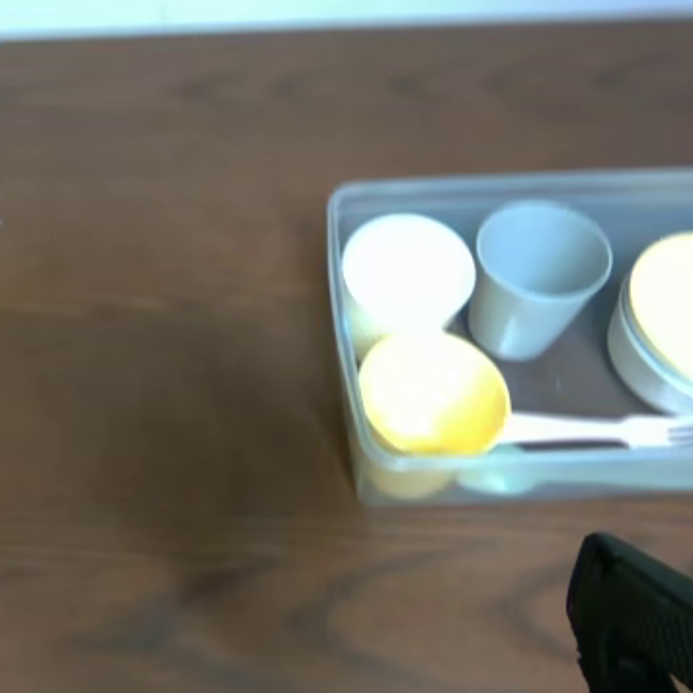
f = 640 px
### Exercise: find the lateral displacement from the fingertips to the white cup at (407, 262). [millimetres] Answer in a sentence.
I need to move sideways to line up with the white cup at (407, 262), and the move is 86 millimetres right.

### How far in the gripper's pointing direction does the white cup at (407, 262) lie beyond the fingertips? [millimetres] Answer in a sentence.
For the fingertips to be even with the white cup at (407, 262), the arm must advance 282 millimetres.

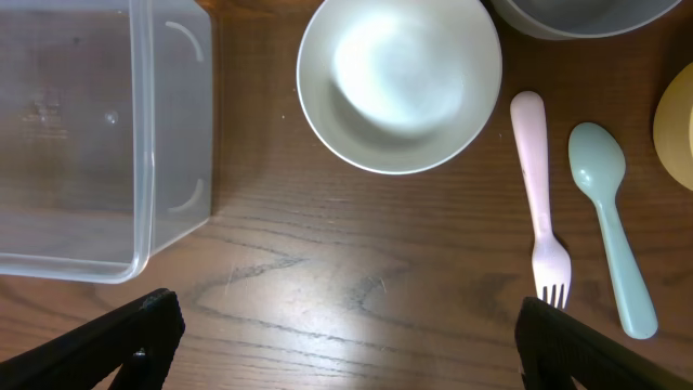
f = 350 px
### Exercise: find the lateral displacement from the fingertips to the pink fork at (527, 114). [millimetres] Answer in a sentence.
I need to move sideways to line up with the pink fork at (527, 114), and the move is 123 millimetres right.

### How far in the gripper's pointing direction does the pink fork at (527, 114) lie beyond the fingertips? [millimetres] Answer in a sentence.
For the fingertips to be even with the pink fork at (527, 114), the arm must advance 166 millimetres.

